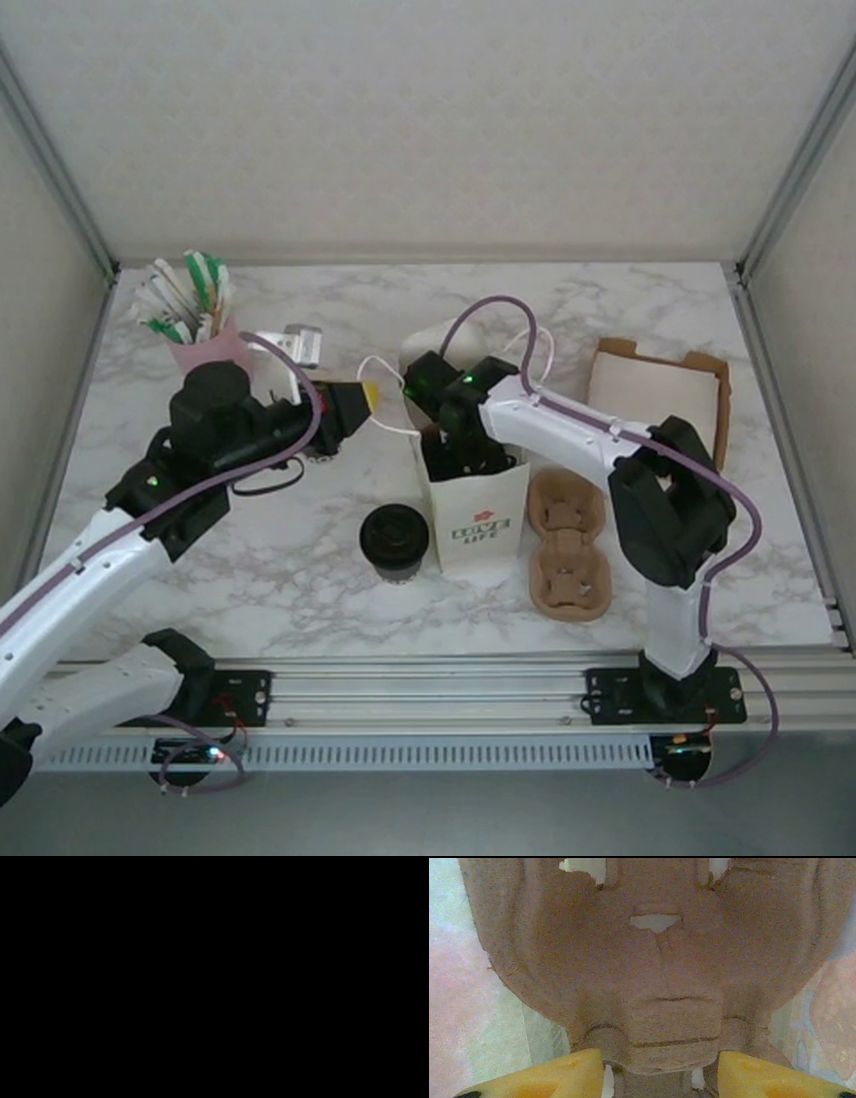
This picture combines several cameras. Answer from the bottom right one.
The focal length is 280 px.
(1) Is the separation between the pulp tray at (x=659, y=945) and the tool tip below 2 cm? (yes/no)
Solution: No.
